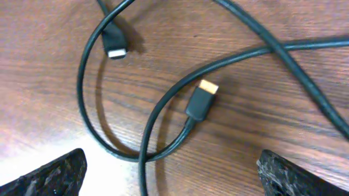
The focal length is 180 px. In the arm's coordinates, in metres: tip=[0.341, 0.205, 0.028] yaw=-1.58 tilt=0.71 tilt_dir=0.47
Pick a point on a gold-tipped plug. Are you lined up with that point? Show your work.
Gold-tipped plug: at (203, 98)
Spot straight below the gripper: (193, 153)
Gap right in the picture ≈ 0.012 m
Gap up in the picture ≈ 0.039 m
Picture right, in the arm's axes = (cos(yaw), sin(yaw)) = (cos(-1.58), sin(-1.58)) = (-0.009, -1.000)
Picture up, in the arm's axes = (-sin(yaw), cos(yaw)) = (1.000, -0.009)
Move = gap right * picture right + gap up * picture up = 0.012 * (-0.009, -1.000) + 0.039 * (1.000, -0.009) = (0.039, -0.012) m
Target = tip + move = (0.341, 0.205) + (0.039, -0.012) = (0.380, 0.193) m
Distance to move = sqrt(0.039^2 + (-0.012)^2) = 0.041 m
Lined up (within 0.02 m)? 0.041 >= 0.02, so no
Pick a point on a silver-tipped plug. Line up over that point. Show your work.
Silver-tipped plug: at (113, 44)
Spot straight below the gripper: (193, 153)
Gap right in the picture ≈ -0.065 m
Gap up in the picture ≈ 0.090 m
Picture right, in the arm's axes = (cos(yaw), sin(yaw)) = (cos(-1.58), sin(-1.58)) = (-0.009, -1.000)
Picture up, in the arm's axes = (-sin(yaw), cos(yaw)) = (1.000, -0.009)
Move = gap right * picture right + gap up * picture up = -0.065 * (-0.009, -1.000) + 0.090 * (1.000, -0.009) = (0.091, 0.064) m
Target = tip + move = (0.341, 0.205) + (0.091, 0.064) = (0.432, 0.269) m
Distance to move = sqrt(0.091^2 + 0.064^2) = 0.111 m
Lined up already (within 0.02 m)? 0.111 >= 0.02, so no
